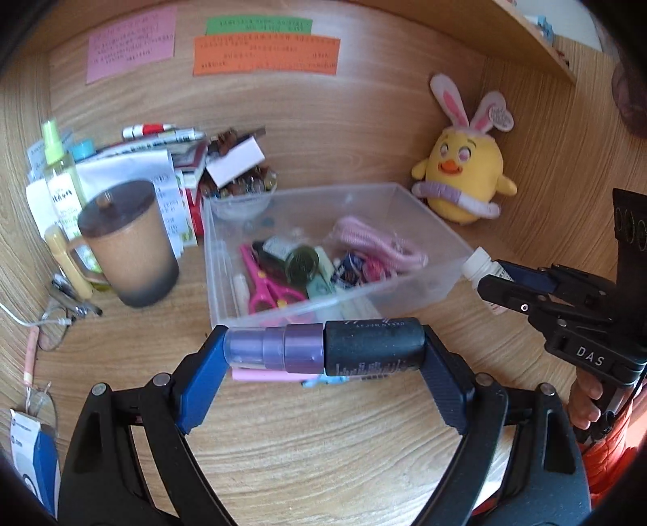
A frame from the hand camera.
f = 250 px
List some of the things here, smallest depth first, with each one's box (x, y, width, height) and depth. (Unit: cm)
brown mug with lid: [67, 180, 112, 127]; 15.5 cm
pink scissors: [239, 245, 68, 69]; 23.9 cm
pink braided cable: [331, 216, 97, 56]; 25.5 cm
clear plastic bin: [203, 183, 270, 144]; 30.8 cm
yellow plush toy: [412, 74, 105, 151]; 34.1 cm

